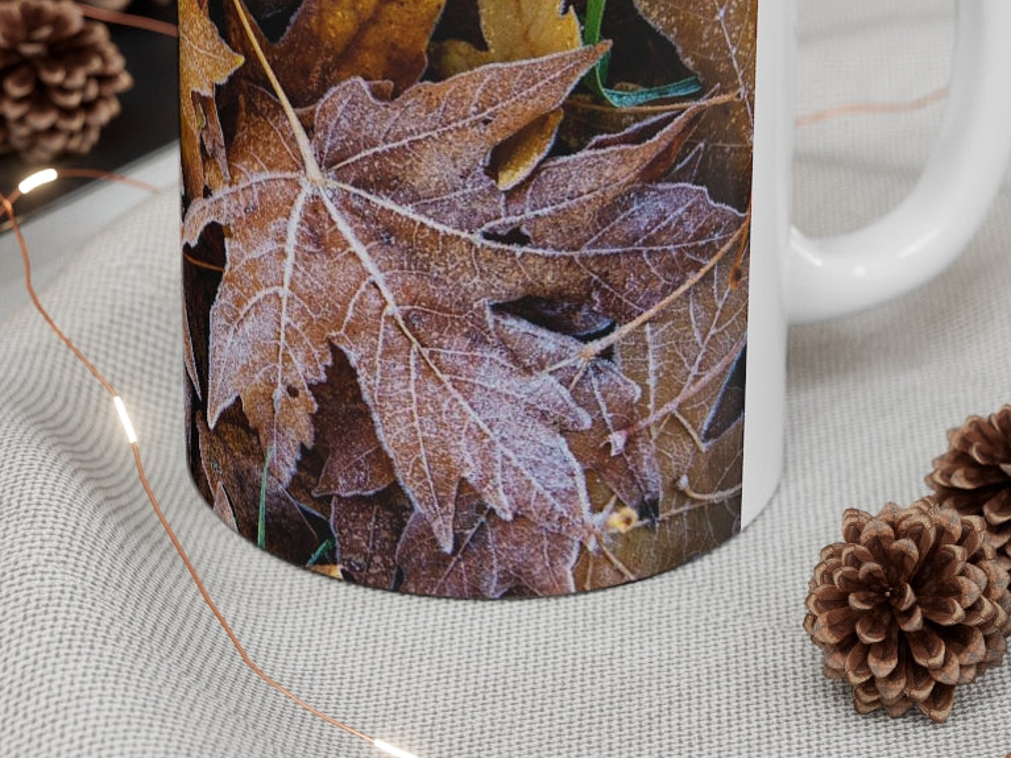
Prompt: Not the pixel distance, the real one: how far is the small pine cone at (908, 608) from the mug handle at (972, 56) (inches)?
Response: approx. 3.3 inches

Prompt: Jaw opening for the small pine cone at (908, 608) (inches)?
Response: approx. 1.0 inches

